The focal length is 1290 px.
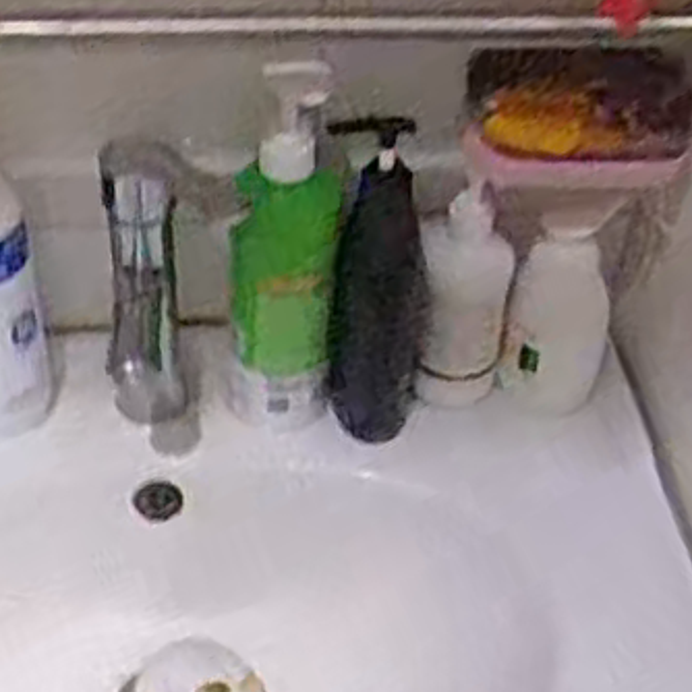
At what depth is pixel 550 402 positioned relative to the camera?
869mm

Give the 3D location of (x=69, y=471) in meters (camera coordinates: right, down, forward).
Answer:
(-0.185, 0.084, 0.847)

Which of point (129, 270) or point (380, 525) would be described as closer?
point (129, 270)

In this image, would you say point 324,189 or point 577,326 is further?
point 577,326

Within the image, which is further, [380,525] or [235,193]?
[380,525]

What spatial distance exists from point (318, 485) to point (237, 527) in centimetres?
6.2

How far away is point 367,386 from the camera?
85.6 cm

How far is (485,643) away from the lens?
31.97 inches

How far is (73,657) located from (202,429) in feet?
0.573

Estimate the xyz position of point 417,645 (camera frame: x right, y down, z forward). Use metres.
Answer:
(0.046, 0.194, 0.833)

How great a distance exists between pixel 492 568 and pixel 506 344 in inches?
5.78

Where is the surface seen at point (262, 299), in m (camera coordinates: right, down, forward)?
(-0.053, -0.029, 0.808)

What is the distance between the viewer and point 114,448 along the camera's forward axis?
0.850m

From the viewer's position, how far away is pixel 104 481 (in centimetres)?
85.2

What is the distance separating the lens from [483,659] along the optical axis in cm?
81.2

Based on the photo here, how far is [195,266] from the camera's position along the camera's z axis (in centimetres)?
79.4

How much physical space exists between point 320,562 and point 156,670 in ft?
0.455

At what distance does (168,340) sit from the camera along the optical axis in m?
0.826

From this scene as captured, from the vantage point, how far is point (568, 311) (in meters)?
0.839

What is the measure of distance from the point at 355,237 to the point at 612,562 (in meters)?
0.252

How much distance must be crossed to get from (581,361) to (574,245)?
85 mm
